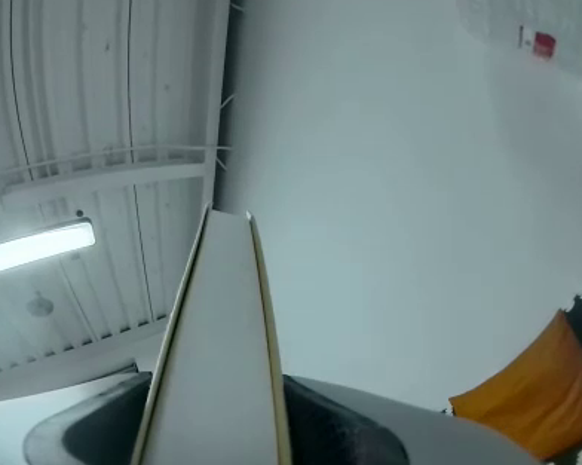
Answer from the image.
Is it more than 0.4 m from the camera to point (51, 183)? yep
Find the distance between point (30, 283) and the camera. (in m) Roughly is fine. Close to 0.95 m.
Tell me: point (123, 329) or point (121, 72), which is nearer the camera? That would be point (121, 72).
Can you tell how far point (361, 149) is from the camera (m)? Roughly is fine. About 1.02 m.
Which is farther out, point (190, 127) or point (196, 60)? Point (190, 127), it's more distant.
